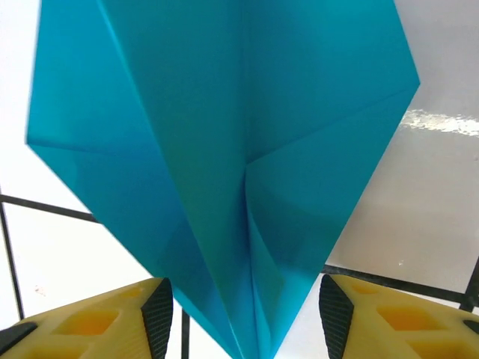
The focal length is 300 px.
[INFO] L/R of the cyan-blue paper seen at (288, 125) w.r.t. gripper: right
[INFO] jaw tips to the cyan-blue paper forward along the gripper's pointing direction: 0.6 inches
